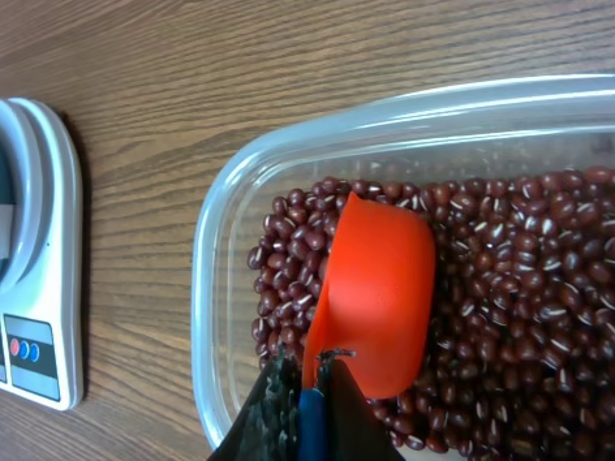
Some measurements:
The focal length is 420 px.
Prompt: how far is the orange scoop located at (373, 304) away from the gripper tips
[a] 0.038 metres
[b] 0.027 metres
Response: [b]

